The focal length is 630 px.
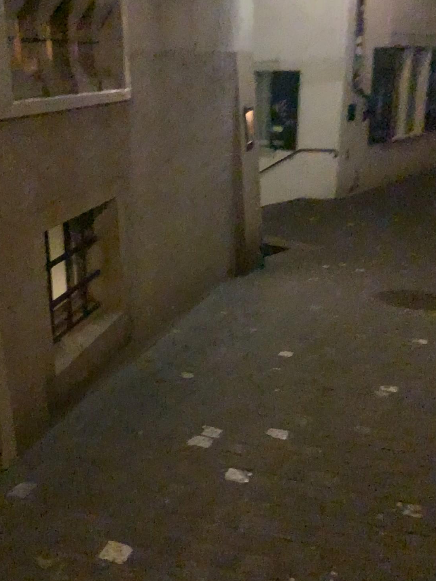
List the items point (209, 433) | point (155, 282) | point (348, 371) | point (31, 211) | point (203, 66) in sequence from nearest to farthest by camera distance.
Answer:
point (31, 211), point (209, 433), point (348, 371), point (155, 282), point (203, 66)

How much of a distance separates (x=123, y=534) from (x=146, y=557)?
0.15 m

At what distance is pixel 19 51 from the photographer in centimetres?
256

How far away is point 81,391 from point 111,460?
28.7 inches

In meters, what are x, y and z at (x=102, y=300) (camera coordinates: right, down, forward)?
(-0.69, 0.06, 3.70)

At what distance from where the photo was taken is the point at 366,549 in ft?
7.36

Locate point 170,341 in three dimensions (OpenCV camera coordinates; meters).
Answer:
(-0.33, 0.35, 4.30)

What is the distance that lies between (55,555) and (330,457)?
134 cm

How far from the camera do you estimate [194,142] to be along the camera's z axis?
16.2 ft

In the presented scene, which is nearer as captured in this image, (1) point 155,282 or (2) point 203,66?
(1) point 155,282

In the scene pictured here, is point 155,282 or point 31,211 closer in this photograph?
point 31,211

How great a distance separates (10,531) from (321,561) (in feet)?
3.52

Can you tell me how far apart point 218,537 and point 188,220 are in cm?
308

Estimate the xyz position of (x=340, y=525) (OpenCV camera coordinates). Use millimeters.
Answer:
(452, 874, 2369)

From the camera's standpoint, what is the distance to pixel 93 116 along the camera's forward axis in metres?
3.18

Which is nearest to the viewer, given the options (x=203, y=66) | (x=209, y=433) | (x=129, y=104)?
(x=209, y=433)

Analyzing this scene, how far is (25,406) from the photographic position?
272 cm

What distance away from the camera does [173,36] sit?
427 centimetres

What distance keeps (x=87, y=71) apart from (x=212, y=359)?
1.88 meters

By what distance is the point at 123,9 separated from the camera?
342 cm

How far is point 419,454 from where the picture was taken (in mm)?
2989

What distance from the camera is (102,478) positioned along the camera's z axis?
2550 mm
